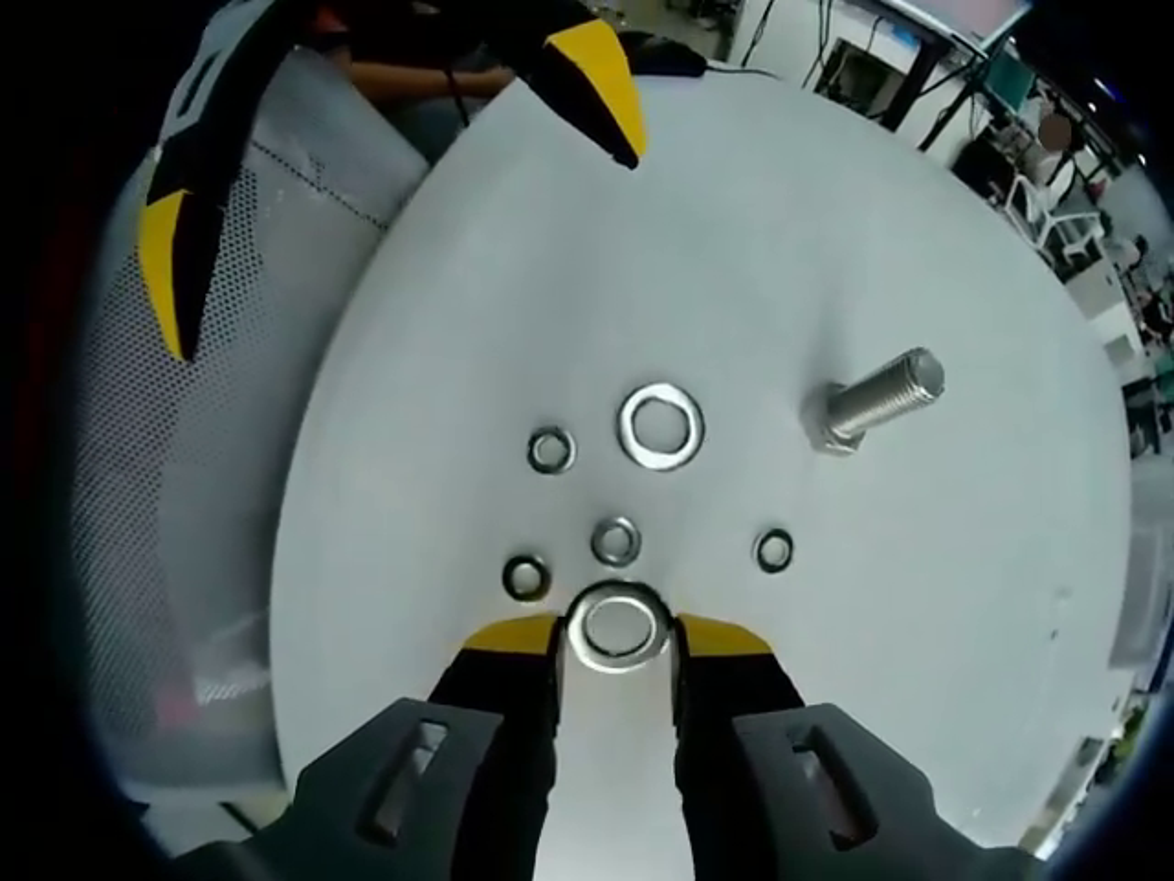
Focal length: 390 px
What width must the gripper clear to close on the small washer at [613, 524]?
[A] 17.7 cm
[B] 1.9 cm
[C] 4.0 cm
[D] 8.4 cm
[B] 1.9 cm
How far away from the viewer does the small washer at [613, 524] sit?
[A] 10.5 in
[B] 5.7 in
[B] 5.7 in
